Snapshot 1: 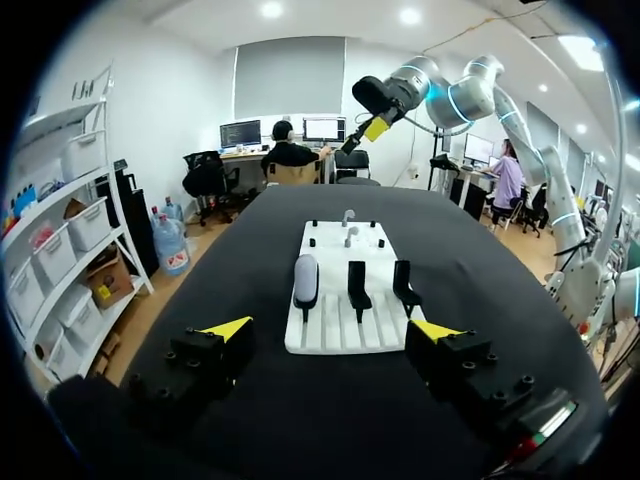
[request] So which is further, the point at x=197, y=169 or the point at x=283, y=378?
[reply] the point at x=197, y=169
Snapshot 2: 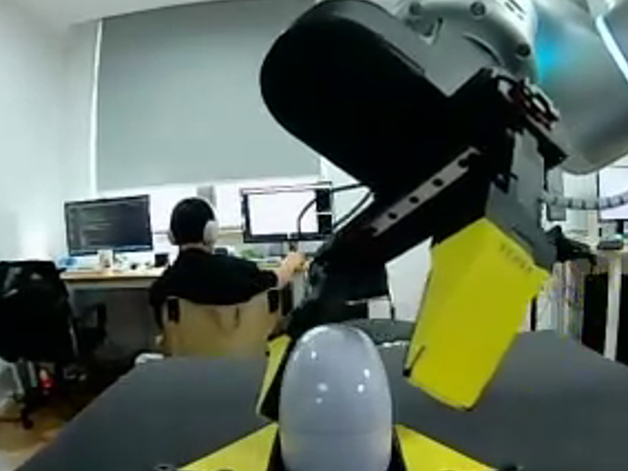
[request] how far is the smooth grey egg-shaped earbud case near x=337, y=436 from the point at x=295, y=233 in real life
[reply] 2.62 meters
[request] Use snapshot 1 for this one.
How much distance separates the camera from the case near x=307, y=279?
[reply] 0.22 meters
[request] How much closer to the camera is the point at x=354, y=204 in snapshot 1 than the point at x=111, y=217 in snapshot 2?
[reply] 2.05 meters
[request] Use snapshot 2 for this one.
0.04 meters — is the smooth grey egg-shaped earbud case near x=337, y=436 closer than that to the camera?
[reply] no
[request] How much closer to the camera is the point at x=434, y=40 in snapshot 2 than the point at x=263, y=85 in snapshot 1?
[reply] 1.99 meters
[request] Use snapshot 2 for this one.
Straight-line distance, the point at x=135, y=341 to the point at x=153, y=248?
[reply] 0.56 meters
